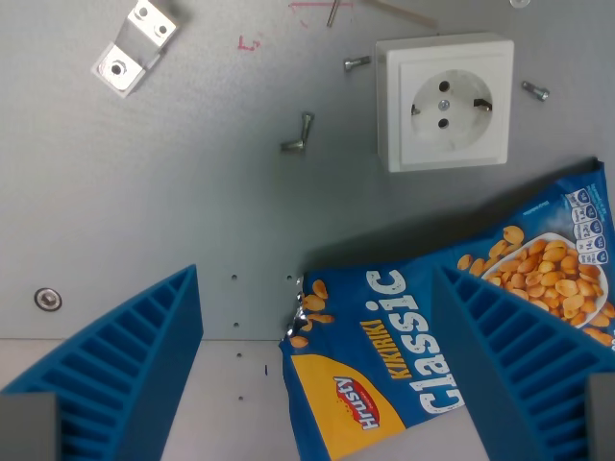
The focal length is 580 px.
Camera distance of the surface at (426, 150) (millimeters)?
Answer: 278 millimeters
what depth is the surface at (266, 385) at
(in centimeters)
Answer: 38.3 centimeters
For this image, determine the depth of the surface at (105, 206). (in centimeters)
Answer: 33.1 centimeters
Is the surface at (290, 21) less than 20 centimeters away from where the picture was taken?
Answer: no
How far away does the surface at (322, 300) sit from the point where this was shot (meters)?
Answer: 0.319 meters
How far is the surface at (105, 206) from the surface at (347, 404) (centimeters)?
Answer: 18.3 centimeters
